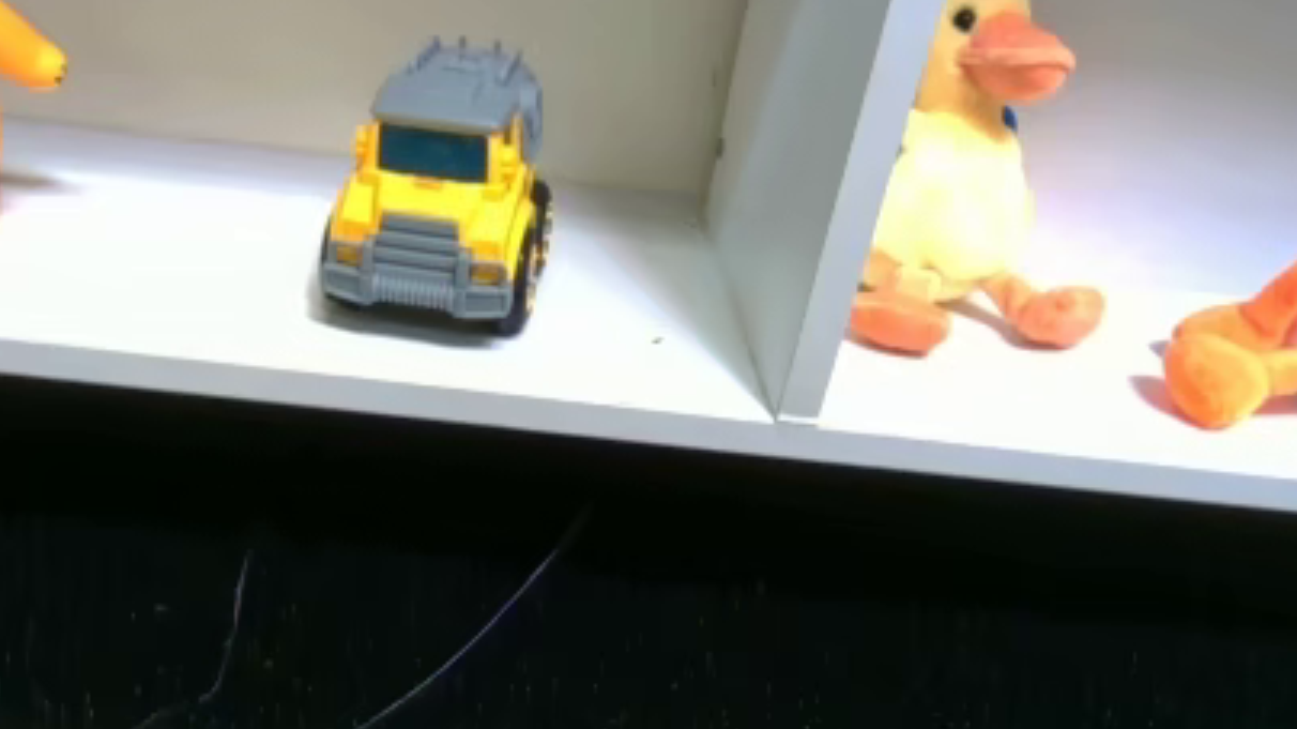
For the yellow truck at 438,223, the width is 6 cm.
